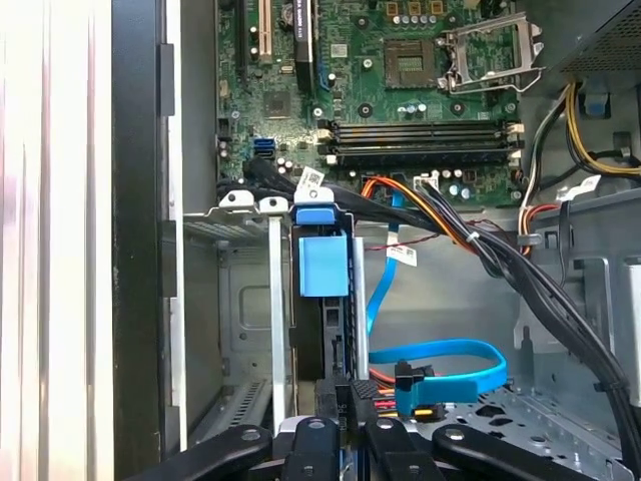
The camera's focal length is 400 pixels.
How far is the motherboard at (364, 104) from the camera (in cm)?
32.3
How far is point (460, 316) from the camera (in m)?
0.33
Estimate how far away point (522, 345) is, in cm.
27.1
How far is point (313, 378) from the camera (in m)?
0.18
